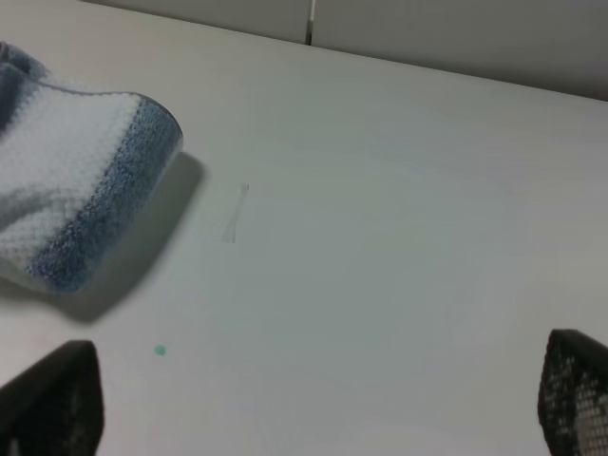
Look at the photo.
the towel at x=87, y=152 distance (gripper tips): 356 mm.
